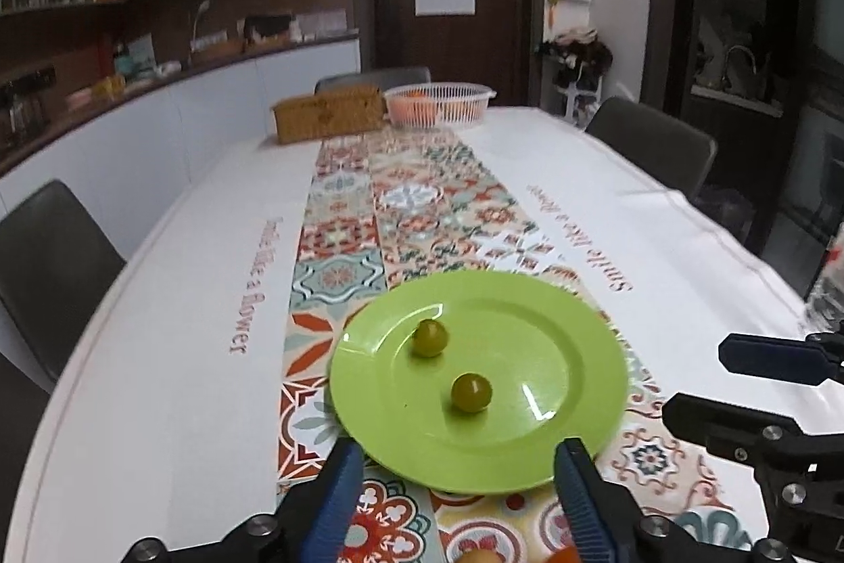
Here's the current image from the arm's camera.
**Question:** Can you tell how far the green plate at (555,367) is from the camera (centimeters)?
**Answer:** about 31.3 cm

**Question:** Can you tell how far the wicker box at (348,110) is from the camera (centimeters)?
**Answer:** about 81.2 cm

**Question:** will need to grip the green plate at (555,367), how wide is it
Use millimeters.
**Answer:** about 212 mm

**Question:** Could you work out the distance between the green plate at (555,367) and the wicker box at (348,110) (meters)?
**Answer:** about 0.800 m

